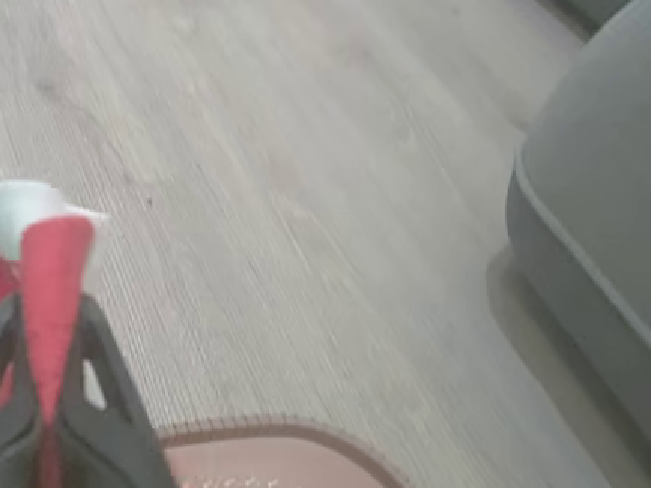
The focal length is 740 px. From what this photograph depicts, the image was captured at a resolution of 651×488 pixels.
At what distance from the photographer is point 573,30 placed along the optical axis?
3.966 ft

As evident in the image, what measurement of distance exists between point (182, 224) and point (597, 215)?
1.091 ft

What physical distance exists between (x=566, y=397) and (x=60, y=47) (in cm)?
63.0

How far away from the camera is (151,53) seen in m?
0.877

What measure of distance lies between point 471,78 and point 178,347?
601 mm

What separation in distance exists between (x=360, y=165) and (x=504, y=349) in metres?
0.242

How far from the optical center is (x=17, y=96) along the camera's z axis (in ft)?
2.452

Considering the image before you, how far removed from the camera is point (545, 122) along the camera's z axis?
677 mm

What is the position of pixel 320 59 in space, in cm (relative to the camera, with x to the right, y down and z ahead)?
(-0.8, -23.5, 97.4)

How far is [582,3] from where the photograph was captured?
3.889 ft

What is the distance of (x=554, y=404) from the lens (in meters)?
0.711

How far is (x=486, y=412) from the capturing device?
0.680 metres

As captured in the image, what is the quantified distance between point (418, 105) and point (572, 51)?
0.312 meters

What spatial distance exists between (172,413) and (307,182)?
324mm

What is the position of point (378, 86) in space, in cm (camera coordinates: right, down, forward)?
(5.9, -19.5, 96.5)

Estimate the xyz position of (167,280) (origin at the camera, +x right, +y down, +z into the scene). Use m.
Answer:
(-0.137, 0.032, 0.652)

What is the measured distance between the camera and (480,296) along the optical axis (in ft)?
2.525

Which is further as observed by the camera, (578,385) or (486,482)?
(578,385)

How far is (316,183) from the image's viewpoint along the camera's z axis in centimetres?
80.7
